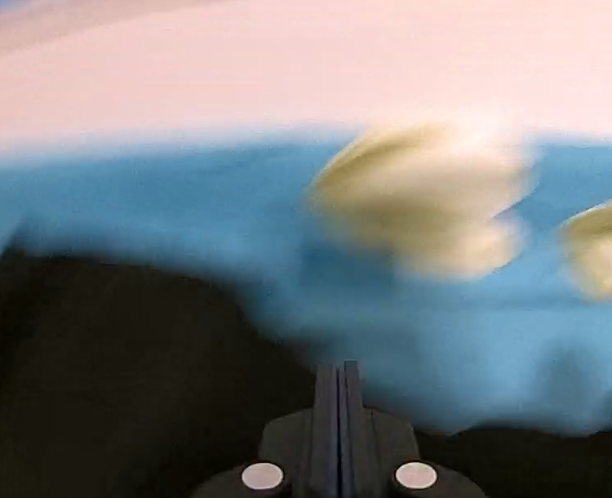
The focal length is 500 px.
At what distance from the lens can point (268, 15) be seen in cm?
25.5

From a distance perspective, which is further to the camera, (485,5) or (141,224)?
(141,224)

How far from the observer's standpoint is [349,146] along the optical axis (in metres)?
0.301

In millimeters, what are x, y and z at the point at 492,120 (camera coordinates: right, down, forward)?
(115, -81, 290)

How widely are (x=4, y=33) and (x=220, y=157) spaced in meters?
0.167

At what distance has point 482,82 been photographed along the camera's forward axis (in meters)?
0.277

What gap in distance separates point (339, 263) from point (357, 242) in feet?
0.062

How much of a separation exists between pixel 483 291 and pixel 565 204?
8.1cm

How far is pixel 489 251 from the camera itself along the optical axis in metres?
0.327

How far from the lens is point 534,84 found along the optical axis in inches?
10.87

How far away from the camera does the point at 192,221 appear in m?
0.329

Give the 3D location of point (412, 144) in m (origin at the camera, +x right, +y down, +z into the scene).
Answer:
(0.065, -0.064, 0.300)

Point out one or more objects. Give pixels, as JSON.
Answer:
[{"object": "black garment", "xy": [67, 378]}]

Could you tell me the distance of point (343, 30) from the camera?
0.854 feet

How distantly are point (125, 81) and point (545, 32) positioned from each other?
0.832 feet

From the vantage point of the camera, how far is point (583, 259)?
1.011ft
